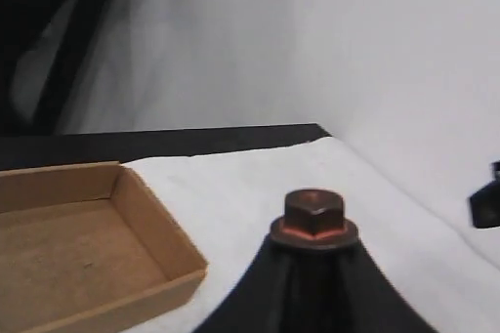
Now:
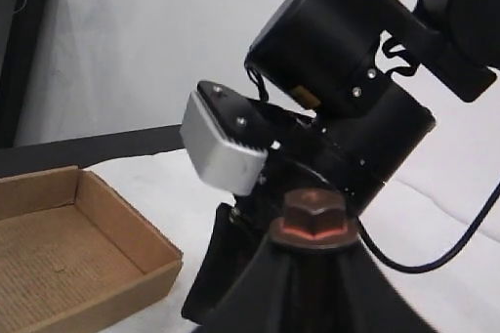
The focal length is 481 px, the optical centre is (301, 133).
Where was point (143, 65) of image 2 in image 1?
[191, 64]
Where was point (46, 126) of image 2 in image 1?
[93, 111]
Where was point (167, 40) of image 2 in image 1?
[218, 42]
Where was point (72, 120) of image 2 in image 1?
[118, 109]
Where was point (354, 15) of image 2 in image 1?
moved
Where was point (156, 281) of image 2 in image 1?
[179, 290]
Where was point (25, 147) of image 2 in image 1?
[68, 136]
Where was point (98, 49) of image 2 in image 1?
[150, 43]
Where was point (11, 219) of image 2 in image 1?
[48, 207]
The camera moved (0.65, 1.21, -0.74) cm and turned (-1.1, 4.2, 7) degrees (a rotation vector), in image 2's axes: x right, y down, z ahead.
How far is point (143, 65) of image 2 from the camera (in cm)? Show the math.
Match in image 1: (191, 64)
Lens distortion: small
Corrected for the turn = (191, 64) rotated by (1.1, -4.2, -7) degrees = (145, 70)
Disparity in y = 70 − 65 = 5 px, too small to triangulate
Estimated depth ≈ 117.0 cm
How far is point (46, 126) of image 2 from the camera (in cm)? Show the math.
Match in image 1: (93, 111)
Lens distortion: small
Corrected for the turn = (93, 111) rotated by (1.1, -4.2, -7) degrees = (48, 129)
Disparity in y = 129 − 126 = 3 px, too small to triangulate
Estimated depth ≈ 145.6 cm
